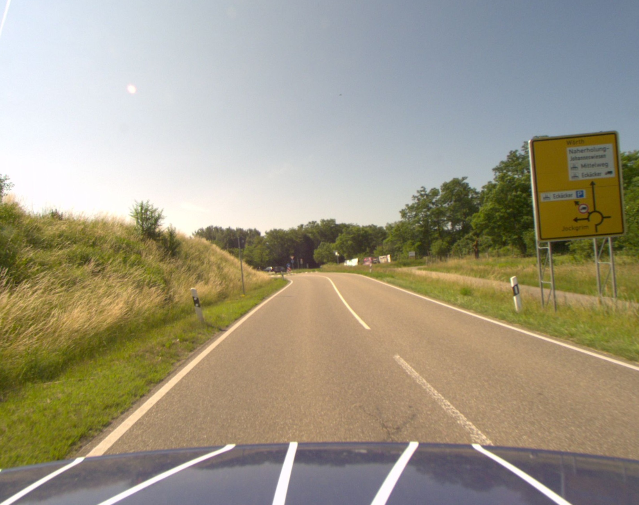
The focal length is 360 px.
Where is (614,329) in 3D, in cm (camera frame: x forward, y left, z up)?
(827, -641, -170)

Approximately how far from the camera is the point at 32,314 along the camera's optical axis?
608cm

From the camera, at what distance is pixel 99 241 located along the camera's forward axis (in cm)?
1435

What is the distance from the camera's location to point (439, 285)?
742 inches

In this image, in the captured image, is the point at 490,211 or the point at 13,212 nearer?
the point at 13,212

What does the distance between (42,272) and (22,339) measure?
3770mm

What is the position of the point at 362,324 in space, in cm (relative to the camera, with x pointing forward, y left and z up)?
(927, -106, -186)

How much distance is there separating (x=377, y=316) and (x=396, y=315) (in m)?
0.56

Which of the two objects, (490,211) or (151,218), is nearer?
(151,218)

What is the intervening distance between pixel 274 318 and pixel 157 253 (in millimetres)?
10453

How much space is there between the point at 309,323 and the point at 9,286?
7.22 metres

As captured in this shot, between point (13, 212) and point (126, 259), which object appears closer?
point (13, 212)

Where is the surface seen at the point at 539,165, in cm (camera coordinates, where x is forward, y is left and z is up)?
(1046, -603, 238)

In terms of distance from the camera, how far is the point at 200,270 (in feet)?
69.6

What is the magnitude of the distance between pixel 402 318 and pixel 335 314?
82.6 inches

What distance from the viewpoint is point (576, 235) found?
10405 mm

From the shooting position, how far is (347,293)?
58.1 ft

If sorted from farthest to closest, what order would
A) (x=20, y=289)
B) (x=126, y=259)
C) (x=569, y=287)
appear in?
(x=569, y=287) > (x=126, y=259) > (x=20, y=289)

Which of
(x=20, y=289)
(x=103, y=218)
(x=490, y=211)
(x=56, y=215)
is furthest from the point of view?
(x=490, y=211)

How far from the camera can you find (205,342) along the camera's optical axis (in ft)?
23.6

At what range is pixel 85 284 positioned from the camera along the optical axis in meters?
9.56

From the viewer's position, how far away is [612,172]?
10491 millimetres

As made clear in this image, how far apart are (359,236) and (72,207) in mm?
65992
